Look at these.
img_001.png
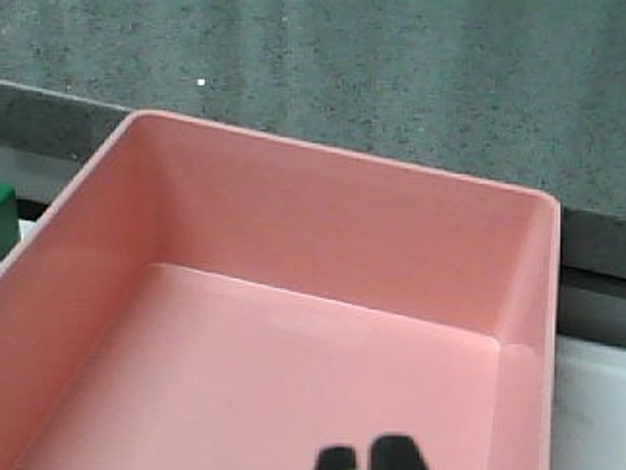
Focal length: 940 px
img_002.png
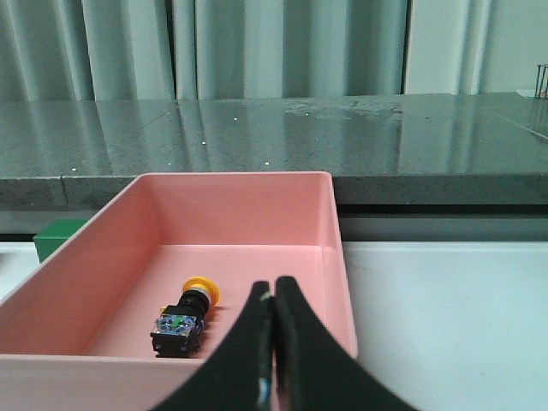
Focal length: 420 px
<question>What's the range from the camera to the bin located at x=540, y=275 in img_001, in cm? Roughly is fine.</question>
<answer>48 cm.</answer>
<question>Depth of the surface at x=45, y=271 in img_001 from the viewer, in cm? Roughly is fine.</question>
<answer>44 cm.</answer>
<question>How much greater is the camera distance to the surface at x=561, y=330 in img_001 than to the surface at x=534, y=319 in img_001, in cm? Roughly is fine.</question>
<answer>10 cm.</answer>
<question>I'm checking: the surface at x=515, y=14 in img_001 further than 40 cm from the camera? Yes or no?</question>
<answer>Yes.</answer>
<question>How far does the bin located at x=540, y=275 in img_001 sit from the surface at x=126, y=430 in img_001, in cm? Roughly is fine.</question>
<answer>22 cm.</answer>
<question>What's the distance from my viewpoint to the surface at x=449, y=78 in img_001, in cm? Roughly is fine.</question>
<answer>61 cm.</answer>
